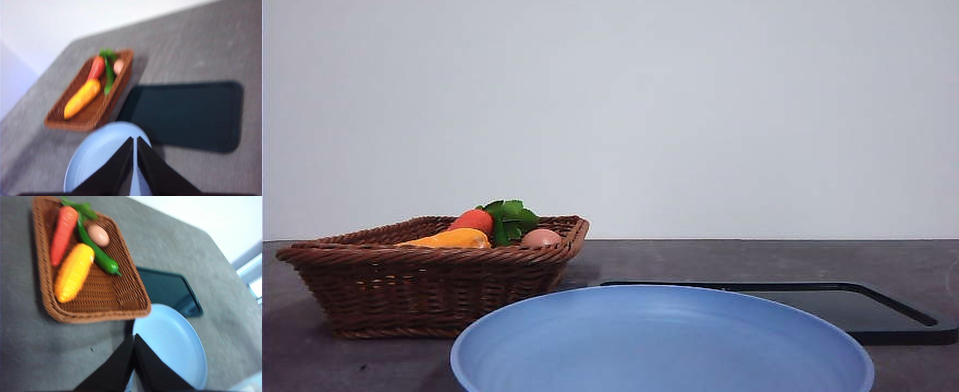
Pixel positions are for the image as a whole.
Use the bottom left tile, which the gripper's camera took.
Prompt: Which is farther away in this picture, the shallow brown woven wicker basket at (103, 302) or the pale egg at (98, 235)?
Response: the pale egg

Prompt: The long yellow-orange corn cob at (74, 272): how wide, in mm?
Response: 47 mm

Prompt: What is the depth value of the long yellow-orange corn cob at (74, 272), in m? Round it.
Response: 0.32 m

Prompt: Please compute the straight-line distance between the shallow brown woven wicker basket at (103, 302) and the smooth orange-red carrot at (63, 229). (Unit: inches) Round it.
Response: 6 in

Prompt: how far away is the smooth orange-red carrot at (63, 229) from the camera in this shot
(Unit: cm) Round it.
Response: 37 cm

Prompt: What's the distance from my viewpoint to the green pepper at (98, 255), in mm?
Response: 409 mm

